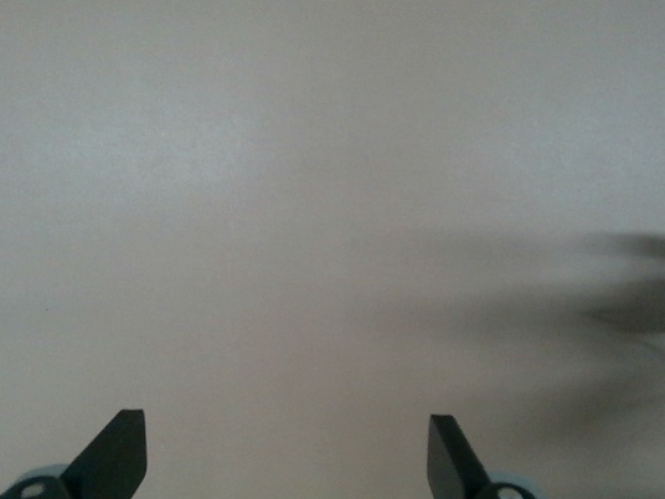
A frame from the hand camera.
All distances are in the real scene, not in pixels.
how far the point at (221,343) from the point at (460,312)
30.8 centimetres
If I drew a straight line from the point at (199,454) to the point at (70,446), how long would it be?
17.3 centimetres
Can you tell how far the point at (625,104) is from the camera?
59.0 centimetres
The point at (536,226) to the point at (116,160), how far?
52.6 centimetres
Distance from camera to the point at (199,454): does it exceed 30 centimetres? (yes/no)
yes
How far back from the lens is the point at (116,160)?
58.4 centimetres
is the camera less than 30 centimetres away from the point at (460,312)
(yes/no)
no
